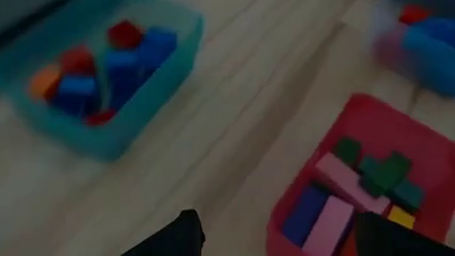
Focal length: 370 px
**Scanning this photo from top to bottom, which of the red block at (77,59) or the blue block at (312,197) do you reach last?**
the blue block

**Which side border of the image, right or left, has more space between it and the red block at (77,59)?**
right

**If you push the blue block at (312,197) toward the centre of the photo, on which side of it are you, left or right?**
right

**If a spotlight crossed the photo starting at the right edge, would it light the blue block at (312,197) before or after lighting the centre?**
before

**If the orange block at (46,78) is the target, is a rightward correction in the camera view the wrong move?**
yes

